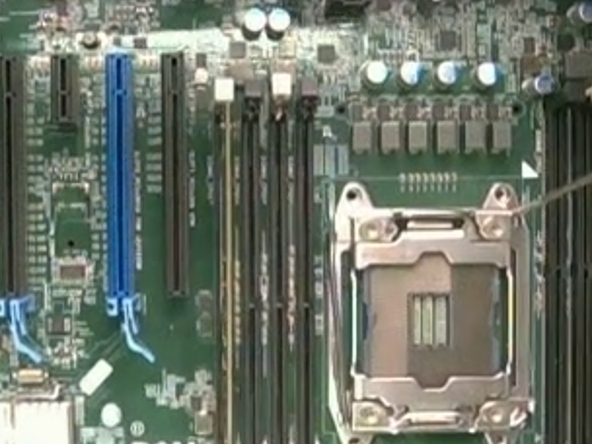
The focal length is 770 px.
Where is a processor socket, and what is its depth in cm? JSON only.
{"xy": [429, 287], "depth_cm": 28.6}
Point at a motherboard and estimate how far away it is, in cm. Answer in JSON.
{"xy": [269, 199], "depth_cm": 28.8}
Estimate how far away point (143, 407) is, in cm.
29.1
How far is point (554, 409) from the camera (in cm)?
28.5
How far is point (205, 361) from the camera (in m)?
0.29
